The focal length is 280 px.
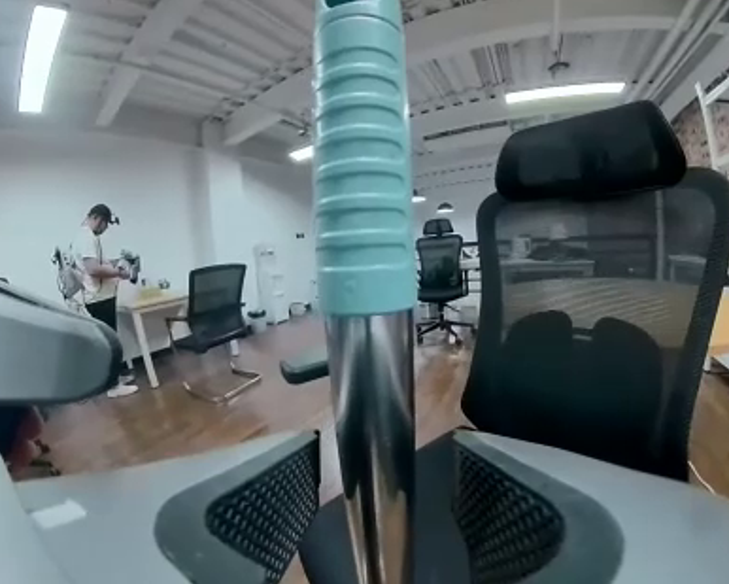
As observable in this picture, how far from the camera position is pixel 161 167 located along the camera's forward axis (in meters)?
2.868

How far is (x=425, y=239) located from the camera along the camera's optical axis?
292.7 cm

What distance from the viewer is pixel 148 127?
2622mm

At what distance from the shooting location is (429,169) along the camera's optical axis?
5251 millimetres

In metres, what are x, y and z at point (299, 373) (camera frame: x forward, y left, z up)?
(0.376, 0.090, -0.110)

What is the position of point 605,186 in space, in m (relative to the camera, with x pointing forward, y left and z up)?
(0.375, -0.412, 0.187)

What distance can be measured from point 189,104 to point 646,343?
4.203 m

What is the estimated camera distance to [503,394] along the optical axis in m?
0.512

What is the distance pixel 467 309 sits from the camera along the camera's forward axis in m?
3.781

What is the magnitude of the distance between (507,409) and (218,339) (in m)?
1.927

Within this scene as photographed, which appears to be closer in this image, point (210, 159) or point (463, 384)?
point (463, 384)

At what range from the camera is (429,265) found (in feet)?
9.695

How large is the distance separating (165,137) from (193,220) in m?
1.085

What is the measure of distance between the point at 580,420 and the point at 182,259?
155.32 inches

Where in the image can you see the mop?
(363, 197)

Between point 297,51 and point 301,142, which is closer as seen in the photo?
point 297,51

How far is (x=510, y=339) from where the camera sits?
1.689 feet

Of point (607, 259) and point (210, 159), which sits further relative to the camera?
point (210, 159)
